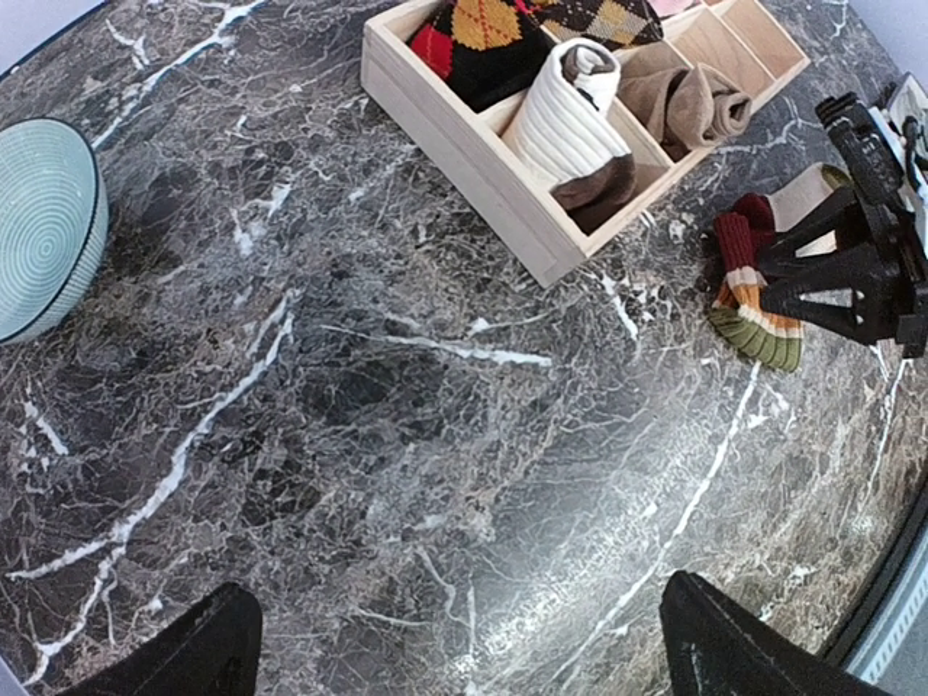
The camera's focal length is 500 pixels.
The horizontal offset in the image from the tool tip to the compartmented wooden box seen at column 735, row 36 is 0.196 m to the right.
In the wrist view, the vertical jog that puts the tool tip in line with the compartmented wooden box is 0.182 m up.
In the pointing direction, the distance still to close between the jaws and the compartmented wooden box is 0.268 m.
